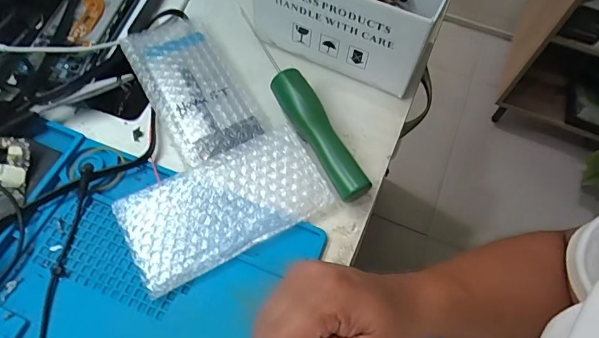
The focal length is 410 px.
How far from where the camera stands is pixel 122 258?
0.34 m

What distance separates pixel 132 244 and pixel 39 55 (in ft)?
0.75

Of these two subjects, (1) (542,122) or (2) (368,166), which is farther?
(1) (542,122)

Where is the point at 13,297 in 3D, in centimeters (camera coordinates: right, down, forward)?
(-22.3, 10.0, 32.1)

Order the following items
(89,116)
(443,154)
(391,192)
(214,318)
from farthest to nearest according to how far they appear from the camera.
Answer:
(443,154) > (391,192) > (89,116) > (214,318)

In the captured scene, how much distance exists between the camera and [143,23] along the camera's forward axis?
45.9 cm

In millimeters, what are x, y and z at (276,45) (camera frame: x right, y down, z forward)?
(-25, -134, 446)

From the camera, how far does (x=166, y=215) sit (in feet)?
1.13

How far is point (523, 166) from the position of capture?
1253mm

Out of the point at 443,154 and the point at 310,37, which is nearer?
the point at 310,37

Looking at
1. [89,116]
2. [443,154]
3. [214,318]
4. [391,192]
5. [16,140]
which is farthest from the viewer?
[443,154]

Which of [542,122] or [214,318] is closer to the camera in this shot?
[214,318]

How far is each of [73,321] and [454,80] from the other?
132.9cm

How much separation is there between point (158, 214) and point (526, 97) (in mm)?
1179

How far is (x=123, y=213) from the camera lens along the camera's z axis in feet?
1.13

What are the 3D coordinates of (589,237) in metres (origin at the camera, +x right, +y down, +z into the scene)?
(0.251, 0.059, 0.357)

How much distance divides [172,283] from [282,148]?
0.15m

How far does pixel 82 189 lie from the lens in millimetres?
357

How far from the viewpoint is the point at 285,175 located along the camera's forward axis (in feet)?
1.19

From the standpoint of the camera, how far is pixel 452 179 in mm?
1275

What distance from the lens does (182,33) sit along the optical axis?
0.44m

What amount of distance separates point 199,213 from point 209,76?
149mm

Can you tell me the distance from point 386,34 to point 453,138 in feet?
3.21
